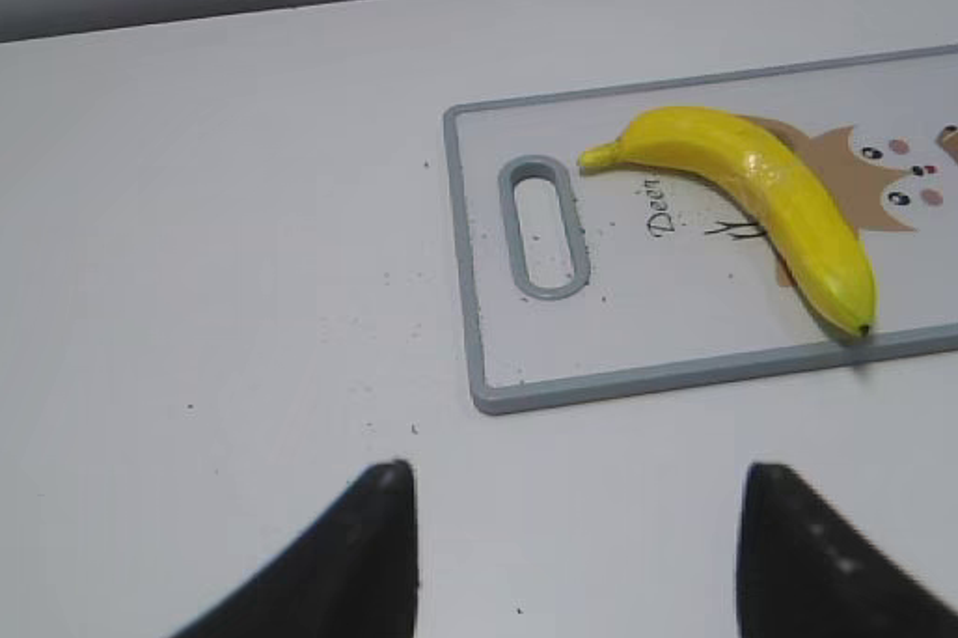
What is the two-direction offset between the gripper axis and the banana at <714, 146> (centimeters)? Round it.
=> 8 centimeters right, then 4 centimeters down.
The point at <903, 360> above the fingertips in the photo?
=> Yes.
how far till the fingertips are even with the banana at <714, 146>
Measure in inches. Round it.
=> Approximately 15 inches.
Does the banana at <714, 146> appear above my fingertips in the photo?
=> Yes.
